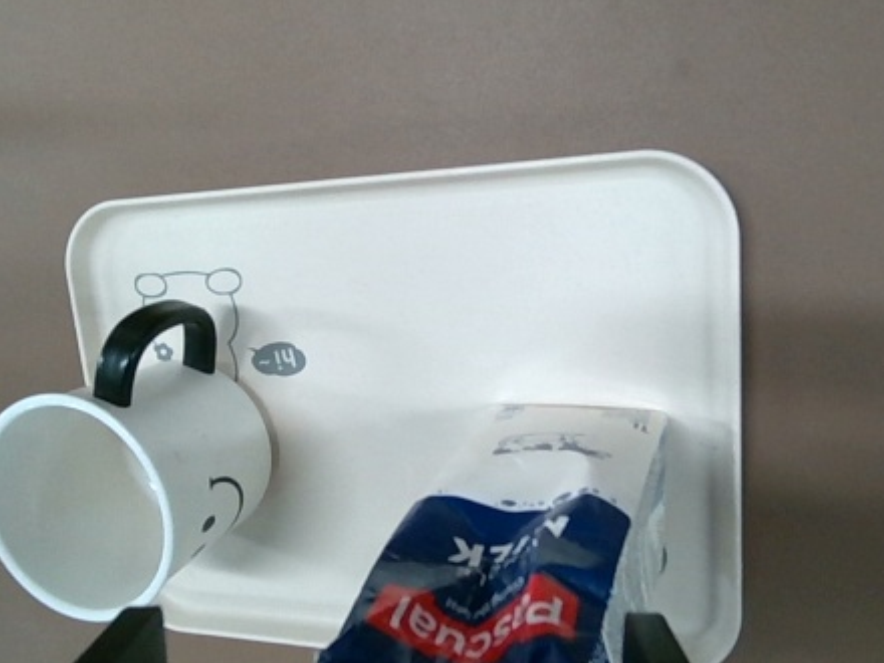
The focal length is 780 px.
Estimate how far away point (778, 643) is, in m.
0.321
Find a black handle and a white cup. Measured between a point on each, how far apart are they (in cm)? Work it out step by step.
Black handle: at (147, 324), depth ≈ 31.0 cm
White cup: at (107, 485), depth ≈ 36.0 cm
Gap in the image plane ≈ 8.3 cm
Depth gap = 36.0 - 31.0 = 5.0 cm
Straight-line distance = √(gap in the image plane² + depth gap²) = √(8.3² + 5.0²) = 9.7 cm
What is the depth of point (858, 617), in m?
0.309
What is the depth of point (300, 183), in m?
0.337
